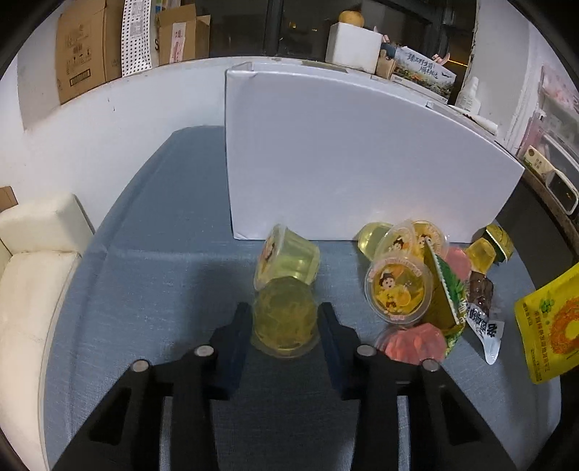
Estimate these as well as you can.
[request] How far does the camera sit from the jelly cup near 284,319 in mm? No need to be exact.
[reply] 104 mm or so.
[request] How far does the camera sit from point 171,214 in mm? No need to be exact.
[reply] Estimated at 180 mm.
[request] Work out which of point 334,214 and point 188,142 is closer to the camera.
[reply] Point 334,214 is in front.
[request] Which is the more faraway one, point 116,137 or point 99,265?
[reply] Point 116,137 is further.
